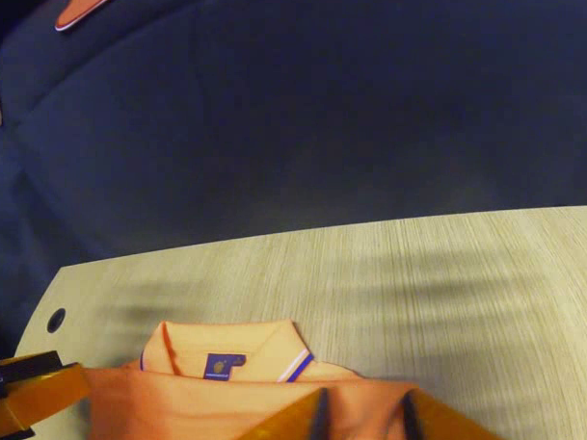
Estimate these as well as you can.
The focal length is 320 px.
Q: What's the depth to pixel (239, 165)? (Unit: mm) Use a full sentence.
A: Along the camera's viewing axis, pixel (239, 165) is 311 mm out.
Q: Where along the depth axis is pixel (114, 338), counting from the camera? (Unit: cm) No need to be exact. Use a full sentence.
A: Measured from the camera, pixel (114, 338) is 30 cm away.
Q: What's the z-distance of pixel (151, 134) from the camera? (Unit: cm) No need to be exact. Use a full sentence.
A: Pixel (151, 134) is at a depth of 29 cm.
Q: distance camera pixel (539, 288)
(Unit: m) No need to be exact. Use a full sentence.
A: Relative to the camera, pixel (539, 288) sits at a depth of 0.20 m.
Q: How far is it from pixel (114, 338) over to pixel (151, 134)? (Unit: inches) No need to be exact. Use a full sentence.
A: Measured in 3D, the distance from pixel (114, 338) to pixel (151, 134) is 10 in.
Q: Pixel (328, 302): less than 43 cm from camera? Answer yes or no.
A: Yes.
